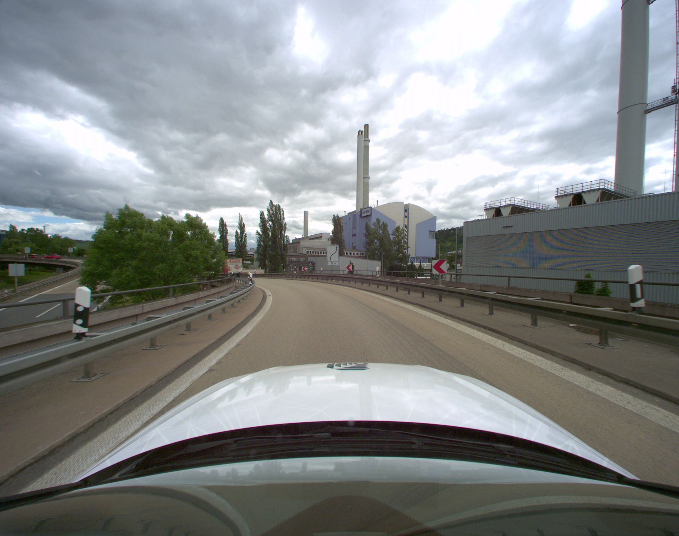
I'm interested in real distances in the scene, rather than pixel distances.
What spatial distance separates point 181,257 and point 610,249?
41655 mm

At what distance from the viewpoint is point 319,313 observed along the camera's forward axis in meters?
8.58

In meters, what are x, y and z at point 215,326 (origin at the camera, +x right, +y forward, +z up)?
(-3.43, 6.78, -1.58)

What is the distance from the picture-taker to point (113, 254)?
15.5 metres

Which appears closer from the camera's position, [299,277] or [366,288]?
[366,288]

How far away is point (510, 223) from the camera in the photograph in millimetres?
37754

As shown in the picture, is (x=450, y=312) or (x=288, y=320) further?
(x=288, y=320)

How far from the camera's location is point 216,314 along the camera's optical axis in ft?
27.4

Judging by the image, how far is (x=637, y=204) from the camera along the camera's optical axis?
86.7ft

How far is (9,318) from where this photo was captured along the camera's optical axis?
23.4 metres

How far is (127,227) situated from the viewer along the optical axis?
15.7 m

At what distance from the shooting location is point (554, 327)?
5.27 metres

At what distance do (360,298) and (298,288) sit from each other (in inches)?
347

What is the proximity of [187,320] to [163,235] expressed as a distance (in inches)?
528

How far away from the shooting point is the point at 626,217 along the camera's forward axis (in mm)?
27112

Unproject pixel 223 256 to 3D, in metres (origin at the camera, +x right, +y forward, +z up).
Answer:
(-9.09, 19.09, 0.71)

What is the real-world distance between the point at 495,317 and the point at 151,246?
17.1 meters

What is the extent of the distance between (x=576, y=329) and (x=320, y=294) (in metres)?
11.4

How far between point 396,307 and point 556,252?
3477cm

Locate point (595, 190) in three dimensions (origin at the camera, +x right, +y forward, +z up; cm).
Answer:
(2996, 3034, 894)

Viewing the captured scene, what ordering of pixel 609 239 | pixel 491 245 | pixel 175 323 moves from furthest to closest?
pixel 491 245
pixel 609 239
pixel 175 323

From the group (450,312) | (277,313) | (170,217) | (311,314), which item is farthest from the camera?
(170,217)

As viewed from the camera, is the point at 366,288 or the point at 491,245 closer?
the point at 366,288
